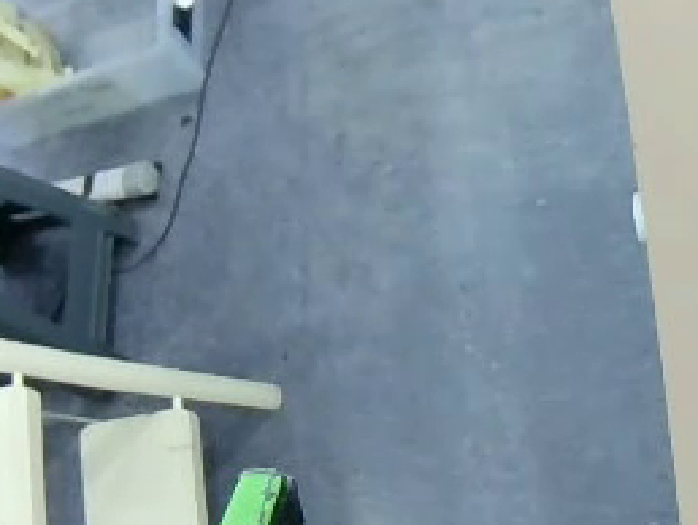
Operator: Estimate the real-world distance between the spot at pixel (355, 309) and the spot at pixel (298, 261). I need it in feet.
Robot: 0.5 ft
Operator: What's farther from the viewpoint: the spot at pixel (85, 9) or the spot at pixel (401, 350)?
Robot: the spot at pixel (85, 9)
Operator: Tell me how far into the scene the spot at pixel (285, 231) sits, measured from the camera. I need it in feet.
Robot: 5.3 ft
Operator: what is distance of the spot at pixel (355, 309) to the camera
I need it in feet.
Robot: 5.0 ft
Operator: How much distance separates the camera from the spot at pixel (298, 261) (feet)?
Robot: 5.3 ft
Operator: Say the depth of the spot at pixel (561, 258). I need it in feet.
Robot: 4.6 ft
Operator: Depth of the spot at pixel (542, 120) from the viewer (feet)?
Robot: 4.9 ft
